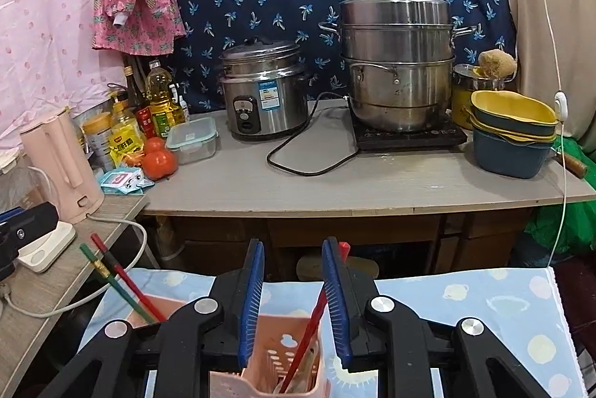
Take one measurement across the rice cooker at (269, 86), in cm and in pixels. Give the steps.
Physical size: about 23.6 cm
Edges: (224, 94), (307, 81)
Apparent size = sqrt((307 - 224)^2 + (94 - 81)^2) = 84 px
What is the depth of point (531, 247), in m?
0.633
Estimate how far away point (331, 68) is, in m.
1.011
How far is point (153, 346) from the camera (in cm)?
6.2
